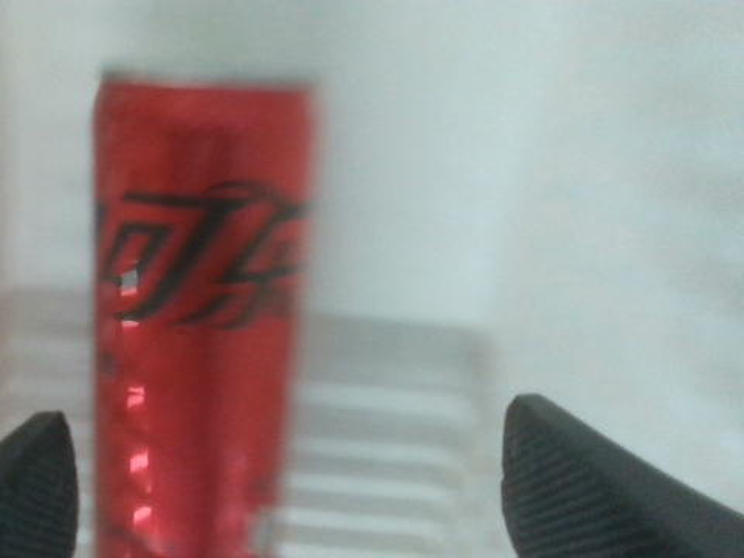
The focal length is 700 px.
Query: Robot, how far forward along the approach axis is the red soda can at [203, 310] from your fingertips? Measure in millimeters. Leave out the unit.
Result: 66
Query: Work out how far left or right the red soda can at [203, 310] is from the claw. Measure in millimeters. Leave out the unit. Use signs: + is left.
Result: 21
